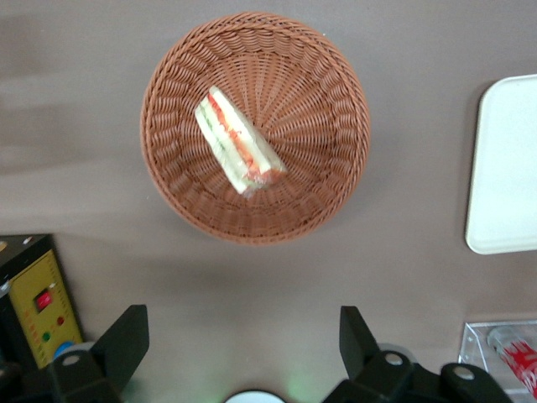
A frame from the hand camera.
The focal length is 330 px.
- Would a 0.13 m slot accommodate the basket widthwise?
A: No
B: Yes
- A
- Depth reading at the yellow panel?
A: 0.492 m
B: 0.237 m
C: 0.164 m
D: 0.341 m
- A
